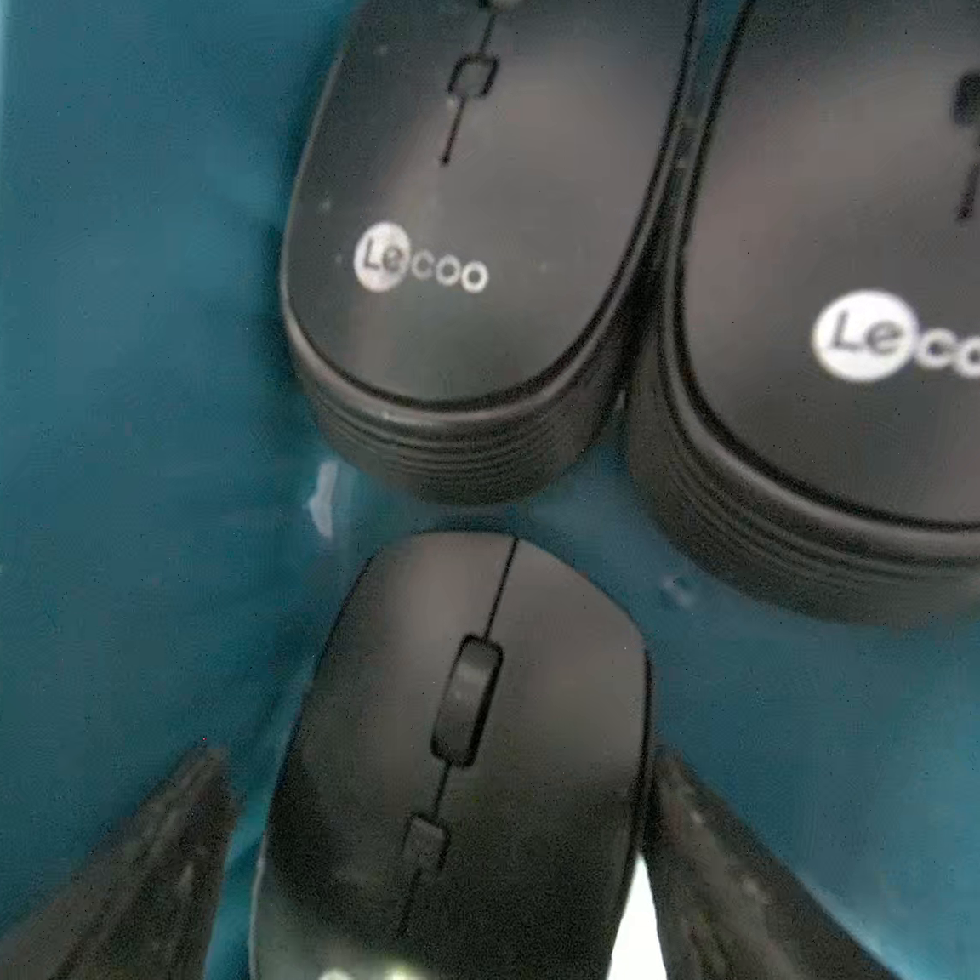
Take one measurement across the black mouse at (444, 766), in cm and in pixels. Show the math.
Real span ≈ 5.6 cm
Edge pixels: (290, 745), (645, 794)
Apparent span = √((645 - 290)² + (794 - 745)²) = 358 px
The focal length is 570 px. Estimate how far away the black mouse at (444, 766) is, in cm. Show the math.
Distance from the camera = focal length × real span / apparent span = 570 × 5.6 / 358 = 8.9 cm
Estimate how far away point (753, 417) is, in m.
0.07
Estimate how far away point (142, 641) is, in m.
0.08
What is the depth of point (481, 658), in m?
0.09
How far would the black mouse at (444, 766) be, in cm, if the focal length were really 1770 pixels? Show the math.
Distance from the camera = focal length × real span / apparent span = 1770 × 5.6 / 358 = 27.7 cm
